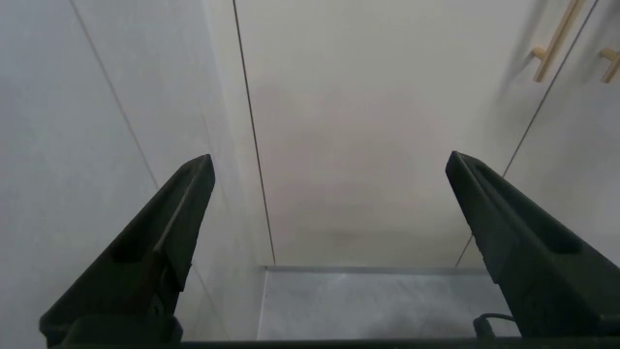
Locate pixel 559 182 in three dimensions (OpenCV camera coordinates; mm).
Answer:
(397, 6, 495)

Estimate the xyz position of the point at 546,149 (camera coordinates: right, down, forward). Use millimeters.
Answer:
(345, -43, 453)

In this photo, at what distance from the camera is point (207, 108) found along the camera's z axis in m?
0.34

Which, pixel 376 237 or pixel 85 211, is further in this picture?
pixel 376 237

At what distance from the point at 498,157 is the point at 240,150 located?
1.259 ft

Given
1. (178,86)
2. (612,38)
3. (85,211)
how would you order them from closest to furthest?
(85,211) < (178,86) < (612,38)

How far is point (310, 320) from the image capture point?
68.3 cm

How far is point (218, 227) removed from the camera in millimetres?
393

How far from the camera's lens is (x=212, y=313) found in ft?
1.23

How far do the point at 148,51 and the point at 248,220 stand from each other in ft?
1.23

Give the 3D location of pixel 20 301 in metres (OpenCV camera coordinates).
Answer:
(-0.120, 0.050, 0.127)

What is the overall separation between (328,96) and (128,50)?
0.822 ft

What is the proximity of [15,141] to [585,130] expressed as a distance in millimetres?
590

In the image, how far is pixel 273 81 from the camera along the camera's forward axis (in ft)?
1.28

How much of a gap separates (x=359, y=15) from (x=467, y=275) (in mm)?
676

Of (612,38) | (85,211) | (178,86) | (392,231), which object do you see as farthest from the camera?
(392,231)

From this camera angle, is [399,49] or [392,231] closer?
[399,49]

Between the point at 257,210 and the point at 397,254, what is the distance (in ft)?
0.98

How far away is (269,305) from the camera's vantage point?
69.8cm

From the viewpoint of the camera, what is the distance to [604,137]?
43.7 centimetres

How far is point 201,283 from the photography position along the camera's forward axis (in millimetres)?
339

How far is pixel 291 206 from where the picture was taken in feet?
1.80

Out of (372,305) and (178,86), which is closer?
(178,86)
